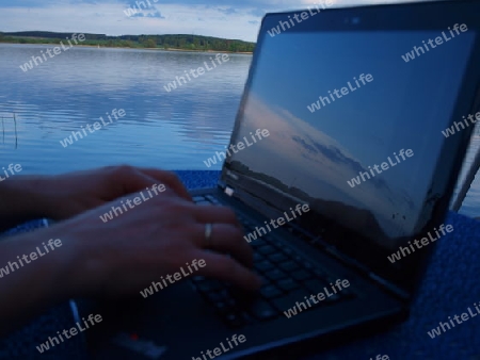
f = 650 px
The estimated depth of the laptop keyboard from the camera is 0.699 m.
